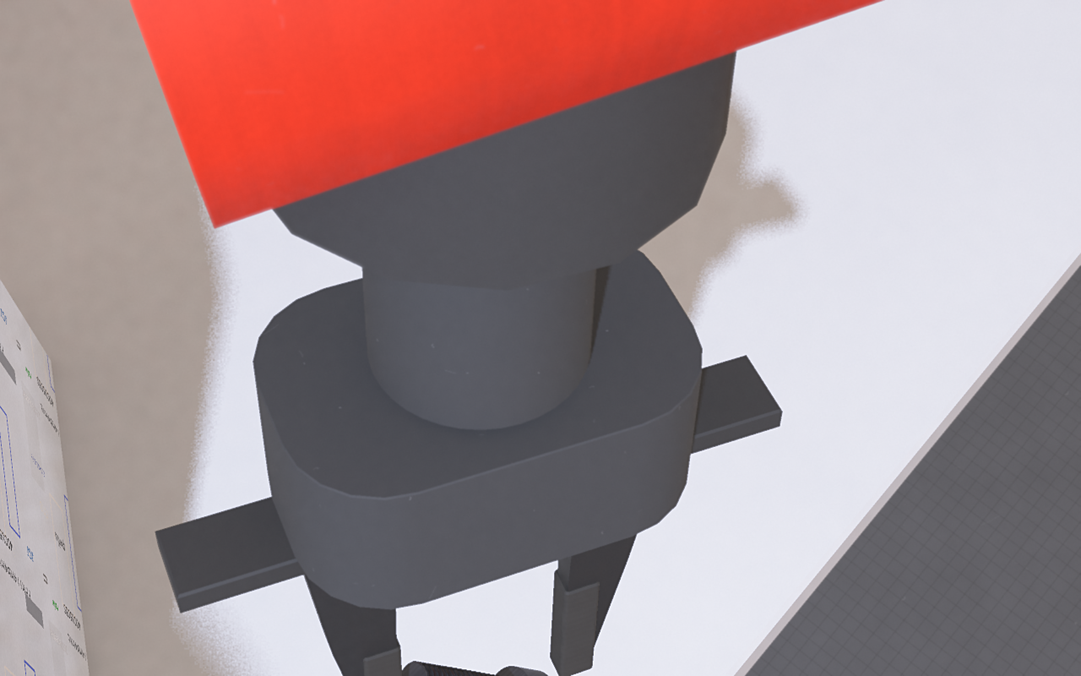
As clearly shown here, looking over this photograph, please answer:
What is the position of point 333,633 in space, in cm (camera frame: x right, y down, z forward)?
(-4.4, 6.3, 40.0)

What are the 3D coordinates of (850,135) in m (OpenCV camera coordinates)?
(0.110, -0.072, 0.664)

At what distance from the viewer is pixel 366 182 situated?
274 mm

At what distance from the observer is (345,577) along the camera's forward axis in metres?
0.355

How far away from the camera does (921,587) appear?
1.490 metres

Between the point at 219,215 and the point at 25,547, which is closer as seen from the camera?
the point at 219,215

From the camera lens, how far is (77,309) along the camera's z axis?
0.640 meters

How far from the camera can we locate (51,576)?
0.561 m

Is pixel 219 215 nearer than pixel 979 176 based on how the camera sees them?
Yes

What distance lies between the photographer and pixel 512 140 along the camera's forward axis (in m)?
0.264

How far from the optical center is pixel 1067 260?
641 mm

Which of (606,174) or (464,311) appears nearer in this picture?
(606,174)

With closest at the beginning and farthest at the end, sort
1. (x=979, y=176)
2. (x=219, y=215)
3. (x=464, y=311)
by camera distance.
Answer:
(x=219, y=215) < (x=464, y=311) < (x=979, y=176)

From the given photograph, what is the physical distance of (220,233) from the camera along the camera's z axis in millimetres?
652

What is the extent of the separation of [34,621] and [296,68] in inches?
13.33

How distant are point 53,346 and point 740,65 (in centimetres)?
26.1

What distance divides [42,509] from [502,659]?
0.148 m

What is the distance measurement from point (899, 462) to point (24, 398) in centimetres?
27.8

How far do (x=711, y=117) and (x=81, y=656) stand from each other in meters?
0.360

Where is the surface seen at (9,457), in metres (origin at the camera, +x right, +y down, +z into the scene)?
(-0.152, 0.034, 0.537)

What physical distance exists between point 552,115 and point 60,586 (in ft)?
1.171

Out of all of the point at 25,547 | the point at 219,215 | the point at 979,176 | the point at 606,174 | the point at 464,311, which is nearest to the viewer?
the point at 219,215

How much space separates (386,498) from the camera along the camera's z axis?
33.5 cm
